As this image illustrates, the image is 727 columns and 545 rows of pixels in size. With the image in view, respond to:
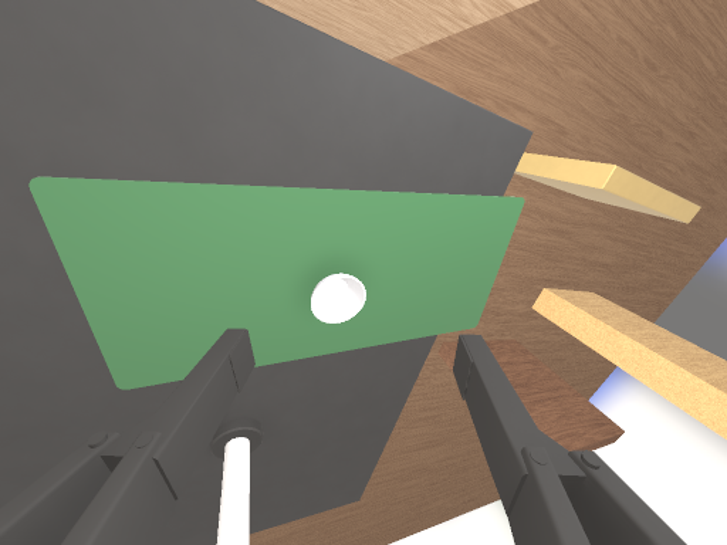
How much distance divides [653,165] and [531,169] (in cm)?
140.0

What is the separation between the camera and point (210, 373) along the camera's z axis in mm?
112

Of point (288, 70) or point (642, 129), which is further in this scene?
point (642, 129)

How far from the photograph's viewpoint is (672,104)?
1.68m

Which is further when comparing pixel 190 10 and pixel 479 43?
pixel 479 43

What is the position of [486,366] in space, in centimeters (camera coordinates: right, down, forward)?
(5.2, 4.0, 11.6)

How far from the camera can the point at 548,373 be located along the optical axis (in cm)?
200.0

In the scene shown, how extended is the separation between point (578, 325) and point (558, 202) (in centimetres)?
86.9

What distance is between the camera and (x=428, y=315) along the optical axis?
553 mm

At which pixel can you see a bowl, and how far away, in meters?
(338, 298), 0.450 meters

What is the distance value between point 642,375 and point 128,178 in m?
2.38

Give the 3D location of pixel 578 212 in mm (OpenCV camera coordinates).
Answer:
(1455, -408, 1848)

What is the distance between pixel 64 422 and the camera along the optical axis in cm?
39.1

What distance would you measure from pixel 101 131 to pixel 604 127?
2.21 m

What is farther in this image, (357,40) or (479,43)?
(479,43)

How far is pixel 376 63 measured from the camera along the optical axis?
1.038ft

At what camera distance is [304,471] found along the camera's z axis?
0.67 metres

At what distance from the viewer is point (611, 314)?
1979 mm
